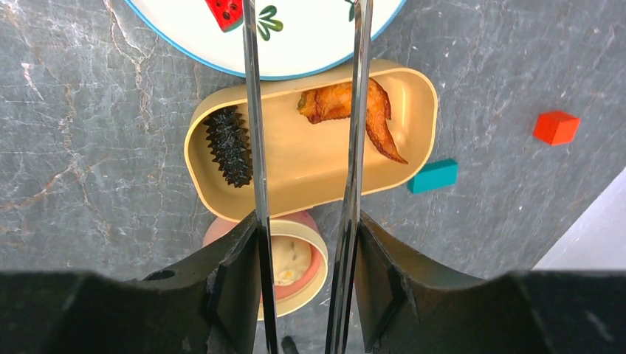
Align with the fried wing at pixel (325, 105): left or right? Answer: I'm going with right.
Determine the axial distance between the fingertips and the fried wing at pixel (325, 105). Answer in meters. Answer: 0.111 m forward.
